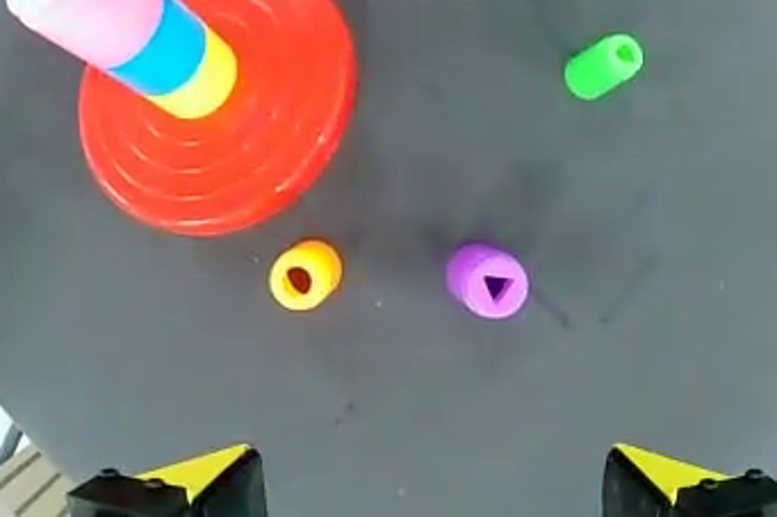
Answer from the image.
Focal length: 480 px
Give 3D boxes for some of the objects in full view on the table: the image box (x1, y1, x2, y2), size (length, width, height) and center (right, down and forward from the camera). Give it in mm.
1. purple cylinder: [447, 244, 529, 319], [32, 31, 53], [48, 9, 248] mm
2. green cylinder: [565, 34, 643, 100], [26, 24, 53], [115, -109, 239] mm

